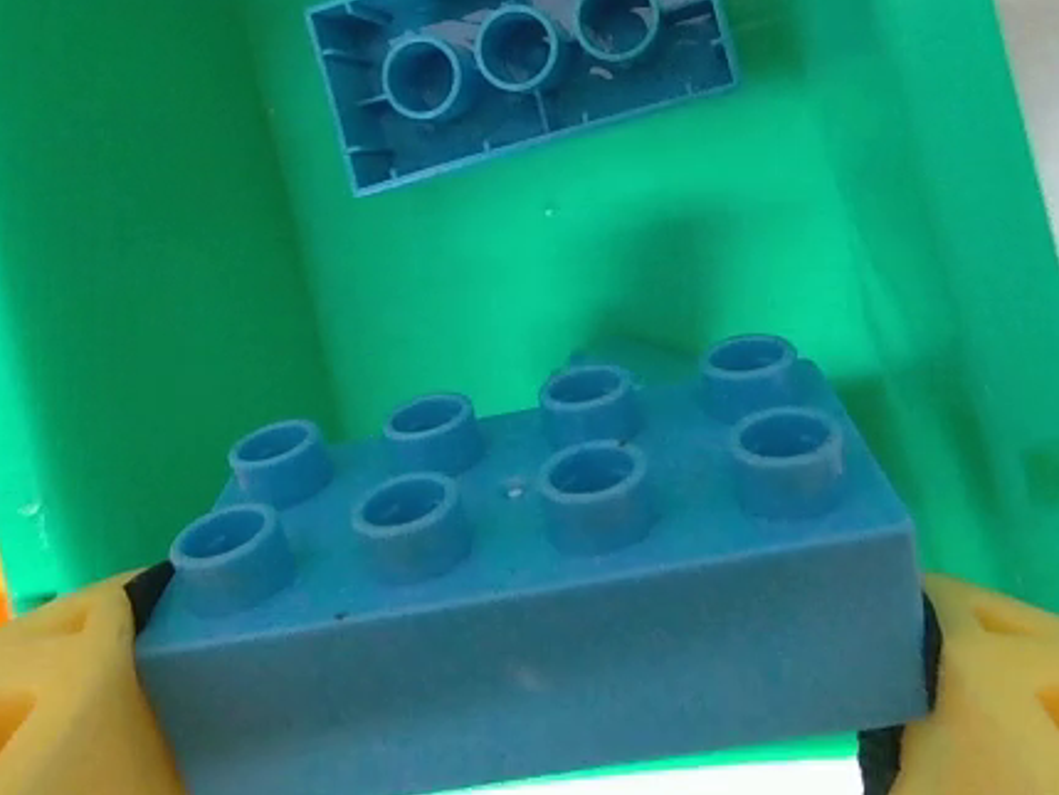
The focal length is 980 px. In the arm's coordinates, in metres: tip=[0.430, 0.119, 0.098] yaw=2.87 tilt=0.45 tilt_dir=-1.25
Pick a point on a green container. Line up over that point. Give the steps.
Green container: pixel (60, 159)
Where the gripper would land: (537, 634)
Error right in the image ≈ -0.069 m
Error up in the image ≈ 0.047 m
Image right, in the arm's axes = (cos(yaw), sin(yaw)) = (cos(2.87), sin(2.87)) = (-0.963, 0.268)
Image up, in the arm's axes = (-sin(yaw), cos(yaw)) = (-0.268, -0.963)
Move = error right × image right + error up × image up = -0.069 × (-0.963, 0.268) + 0.047 × (-0.268, -0.963) = (0.054, -0.064) m
Target = tip + move = (0.430, 0.119) + (0.054, -0.064) = (0.484, 0.055) m
Distance to move = √(0.054² + (-0.064)²) = 0.084 m
Lined up to begin with (within 0.02 m)? 0.084 ≥ 0.02, so no
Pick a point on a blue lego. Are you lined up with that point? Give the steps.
Blue lego: pixel (531, 616)
Where the gripper would land: (537, 634)
Error right in the image ≈ 0.005 m
Error up in the image ≈ 0.012 m
Image right, in the arm's axes = (cos(yaw), sin(yaw)) = (cos(2.87), sin(2.87)) = (-0.963, 0.268)
Image up, in the arm's axes = (-sin(yaw), cos(yaw)) = (-0.268, -0.963)
Move = error right × image right + error up × image up = 0.005 × (-0.963, 0.268) + 0.012 × (-0.268, -0.963) = (-0.008, -0.010) m
Target = tip + move = (0.430, 0.119) + (-0.008, -0.010) = (0.422, 0.109) m
Distance to move = √((-0.008)² + (-0.010)²) = 0.013 m
Lined up (within 0.02 m)? 0.013 < 0.02, so yes
